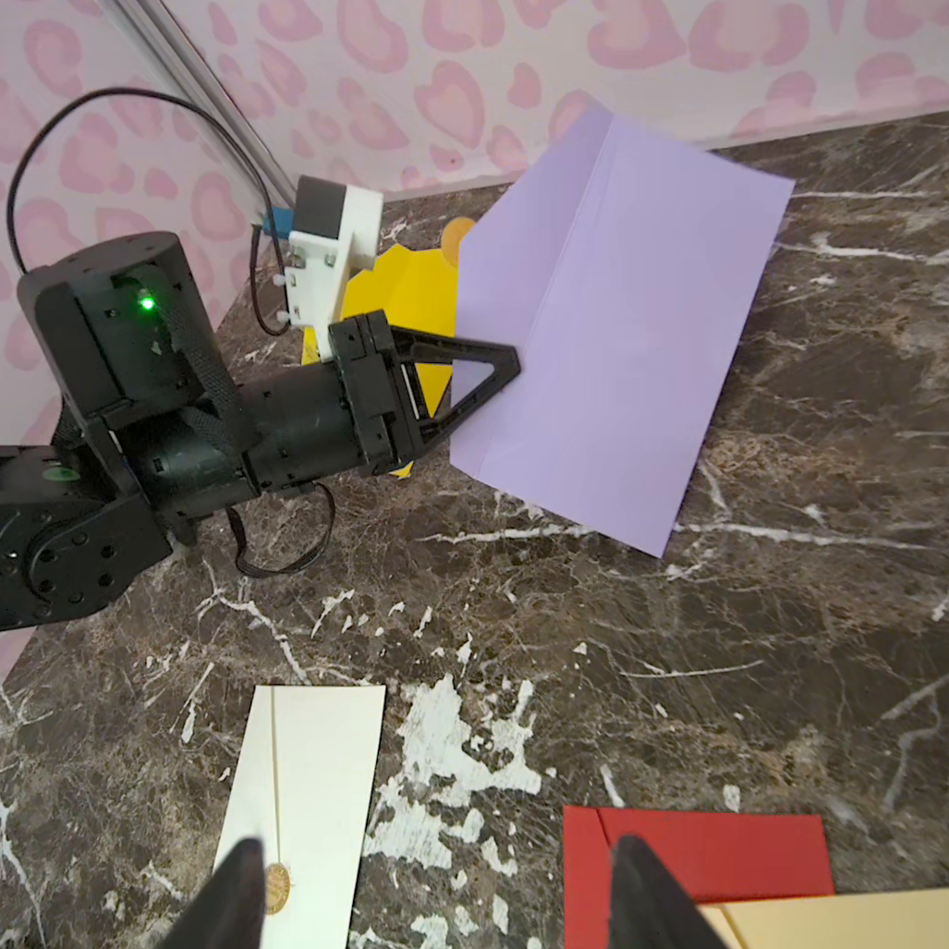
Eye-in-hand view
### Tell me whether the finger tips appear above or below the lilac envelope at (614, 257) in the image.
Below

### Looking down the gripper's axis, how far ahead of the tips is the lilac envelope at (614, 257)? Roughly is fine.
Around 320 millimeters

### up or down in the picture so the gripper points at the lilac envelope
Up

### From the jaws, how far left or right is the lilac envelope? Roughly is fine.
Right: 102 millimeters

